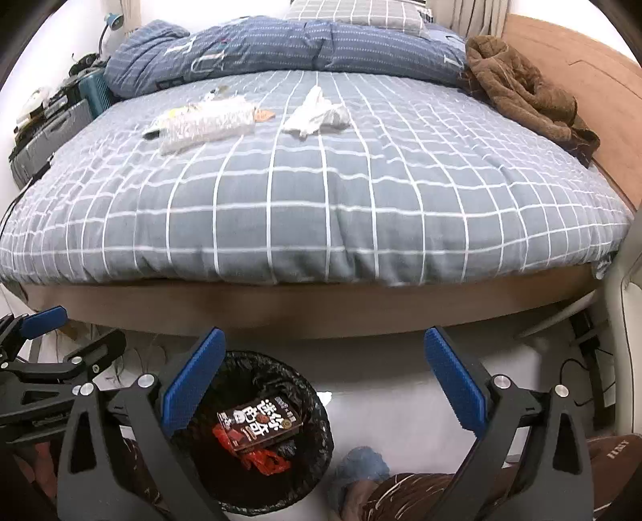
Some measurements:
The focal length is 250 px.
- How far back from the lens is pixel column 388, row 267, in centimetres?
= 21.9
- Distance of pixel column 366, row 269 from the lens, in centimetres?
= 21.6
- In terms of distance to the camera, which is greater: pixel column 307, row 49 or pixel column 240, row 449?
= pixel column 307, row 49
- Depth reading at pixel column 334, row 463, in centimetres?
= 44.8
- Tell me how far it is between pixel column 256, row 290 and pixel column 410, row 449. [centimetres]
= 56.3
- Let me check the distance from pixel column 388, row 267 to pixel column 307, row 49. [centimetres]
= 86.3
- What's the camera's distance to pixel column 410, row 449, in centimetres?
= 46.2
